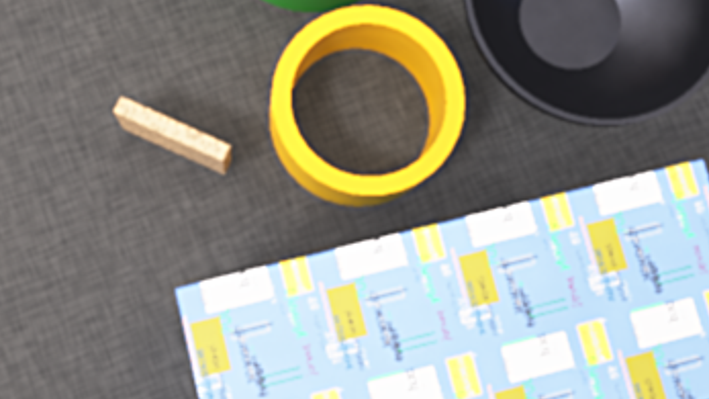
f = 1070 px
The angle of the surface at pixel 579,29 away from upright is 90°.
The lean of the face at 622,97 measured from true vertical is 43°.
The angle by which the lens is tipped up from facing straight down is 9°.
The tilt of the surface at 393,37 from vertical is 1°.
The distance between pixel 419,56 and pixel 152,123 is 5.4 inches.
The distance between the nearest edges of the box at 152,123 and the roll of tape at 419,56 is 0.9 inches.
